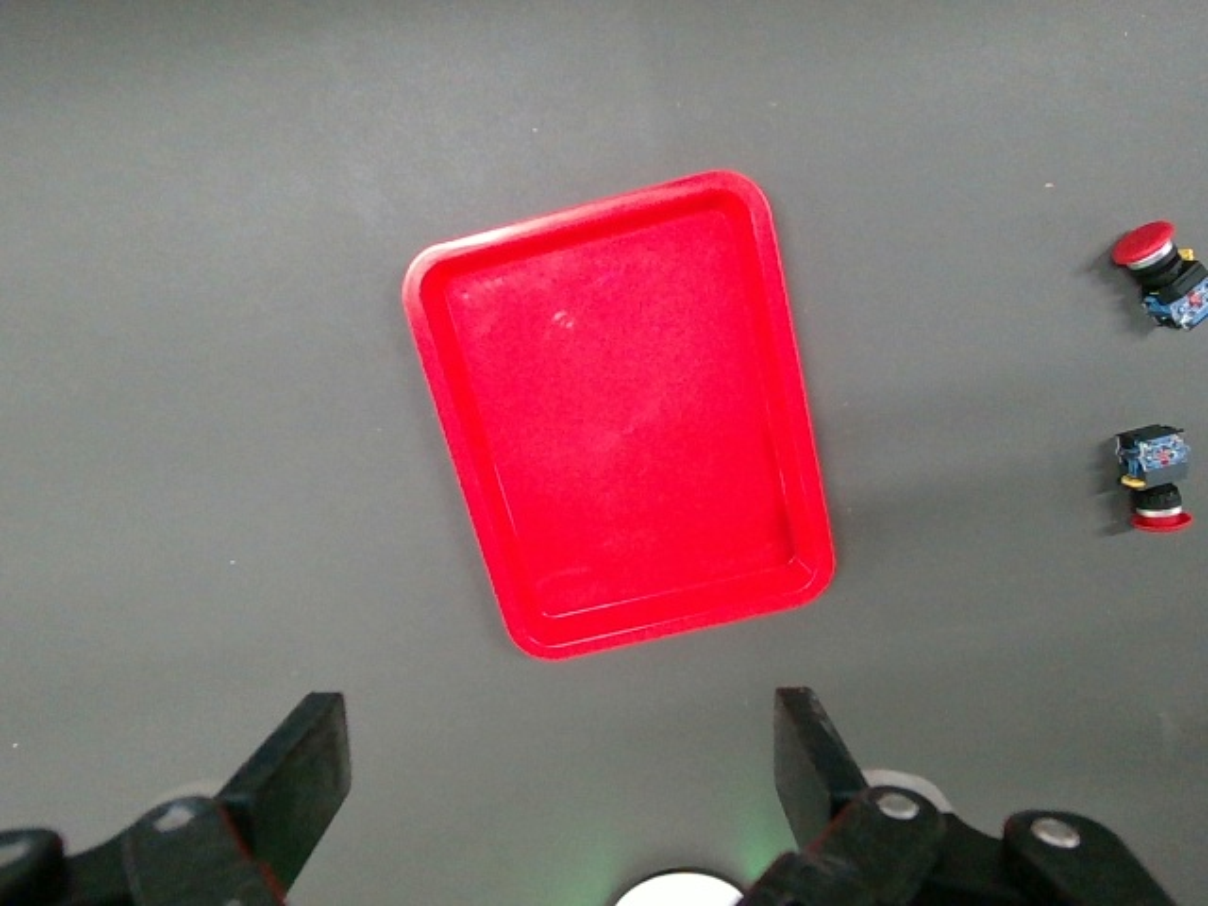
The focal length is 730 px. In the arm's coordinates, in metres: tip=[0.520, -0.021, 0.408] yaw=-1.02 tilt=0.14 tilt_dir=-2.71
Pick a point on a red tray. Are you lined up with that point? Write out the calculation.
Red tray: at (623, 416)
Where the gripper would land: (604, 420)
Error right in the picture ~ 0.015 m
Error up in the picture ~ 0.003 m
Picture right, in the arm's axes = (cos(yaw), sin(yaw)) = (cos(-1.02), sin(-1.02)) = (0.523, -0.852)
Picture up, in the arm's axes = (-sin(yaw), cos(yaw)) = (0.852, 0.523)
Move = error right * picture right + error up * picture up = 0.015 * (0.523, -0.852) + 0.003 * (0.852, 0.523) = (0.010, -0.011) m
New position = tip + move = (0.520, -0.021) + (0.010, -0.011) = (0.530, -0.032) m
Length of the move = sqrt(0.010**2 + (-0.011)**2) = 0.015 m
Lined up (within 0.02 m)? 0.015 < 0.02, so yes
